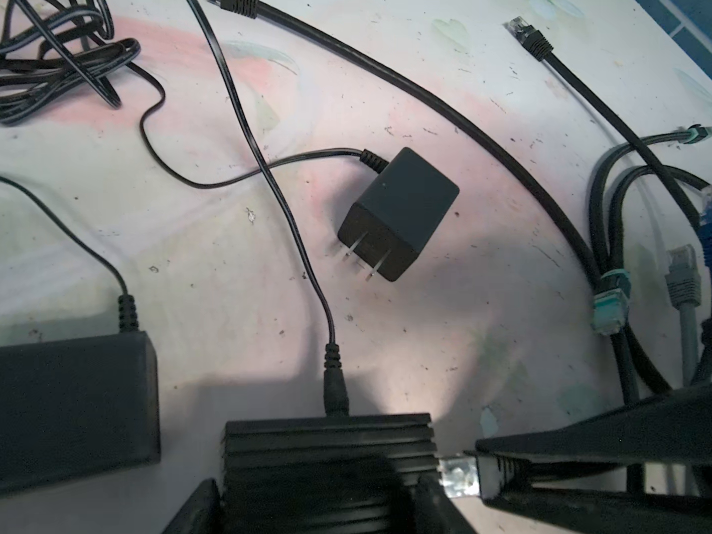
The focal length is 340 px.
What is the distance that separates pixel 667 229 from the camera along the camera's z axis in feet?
0.943

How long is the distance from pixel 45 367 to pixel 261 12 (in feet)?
0.736

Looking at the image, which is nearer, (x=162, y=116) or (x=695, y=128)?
(x=162, y=116)

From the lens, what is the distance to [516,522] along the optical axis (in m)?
0.136

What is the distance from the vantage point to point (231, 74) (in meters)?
0.187

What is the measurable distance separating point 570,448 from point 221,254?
0.461ft

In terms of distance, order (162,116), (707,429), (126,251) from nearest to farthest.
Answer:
1. (707,429)
2. (126,251)
3. (162,116)

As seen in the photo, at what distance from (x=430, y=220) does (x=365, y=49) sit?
6.15 inches

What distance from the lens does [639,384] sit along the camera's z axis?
19.8 cm

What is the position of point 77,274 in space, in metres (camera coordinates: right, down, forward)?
(-0.104, 0.002, 0.114)

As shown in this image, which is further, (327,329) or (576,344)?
(576,344)

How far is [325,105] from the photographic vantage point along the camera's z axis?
0.208 m

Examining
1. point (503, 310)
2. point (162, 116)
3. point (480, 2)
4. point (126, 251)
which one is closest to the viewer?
point (126, 251)

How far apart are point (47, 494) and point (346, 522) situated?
89mm

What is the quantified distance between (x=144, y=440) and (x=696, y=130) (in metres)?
0.485

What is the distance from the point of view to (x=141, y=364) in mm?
88

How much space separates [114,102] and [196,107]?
3.6cm

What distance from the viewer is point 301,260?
0.153 m

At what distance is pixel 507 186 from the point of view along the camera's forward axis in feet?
0.779

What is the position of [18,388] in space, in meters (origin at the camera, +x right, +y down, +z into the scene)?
(-0.086, 0.029, 0.074)

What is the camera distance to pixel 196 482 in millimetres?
100

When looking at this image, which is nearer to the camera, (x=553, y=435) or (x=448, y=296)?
(x=553, y=435)

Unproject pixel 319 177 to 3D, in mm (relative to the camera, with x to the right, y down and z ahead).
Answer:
(-20, -43, 180)
